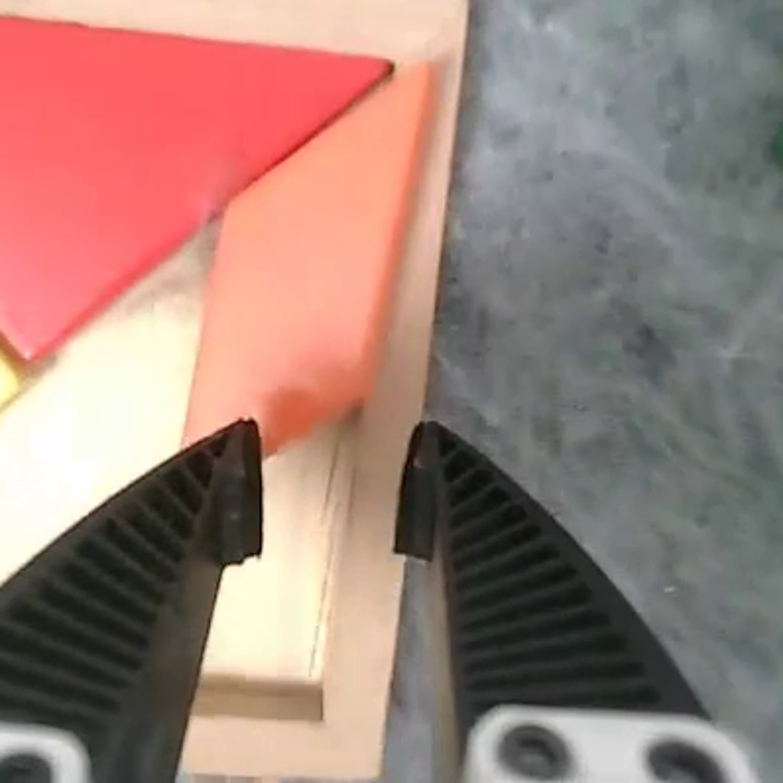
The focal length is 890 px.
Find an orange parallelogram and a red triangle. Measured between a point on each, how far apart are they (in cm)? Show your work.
Orange parallelogram: at (315, 288), depth ≈ 13.4 cm
Red triangle: at (54, 154), depth ≈ 13.2 cm
Difference across the image ≈ 4.3 cm
Depth difference = 13.4 - 13.2 = 0.2 cm
Total distance = √(difference across the image² + depth difference²) = √(4.3² + 0.2²) = 4.3 cm
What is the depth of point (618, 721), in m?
0.074
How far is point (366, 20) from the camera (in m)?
0.131
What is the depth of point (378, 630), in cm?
14.1
